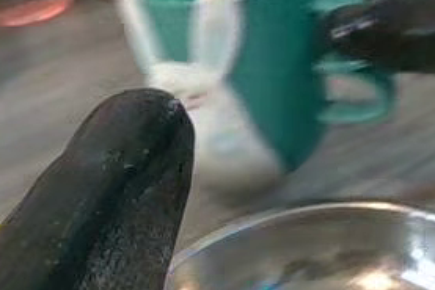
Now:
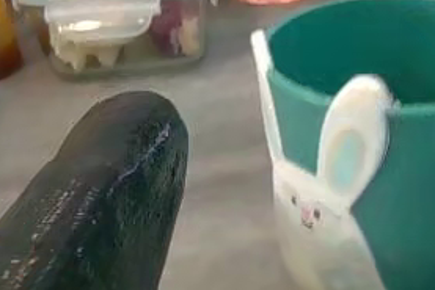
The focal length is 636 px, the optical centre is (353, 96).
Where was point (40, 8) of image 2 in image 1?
out of view
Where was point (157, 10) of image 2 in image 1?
out of view
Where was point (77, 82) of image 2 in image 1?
out of view
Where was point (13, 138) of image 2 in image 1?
out of view
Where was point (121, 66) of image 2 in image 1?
out of view
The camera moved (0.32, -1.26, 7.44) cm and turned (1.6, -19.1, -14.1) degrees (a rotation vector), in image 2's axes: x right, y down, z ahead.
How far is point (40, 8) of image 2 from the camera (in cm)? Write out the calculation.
Match in image 1: out of view, so can't triangulate
Depth ≈ 33.8 cm
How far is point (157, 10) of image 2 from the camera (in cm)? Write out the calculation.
Match in image 1: out of view, so can't triangulate
Depth ≈ 34.1 cm
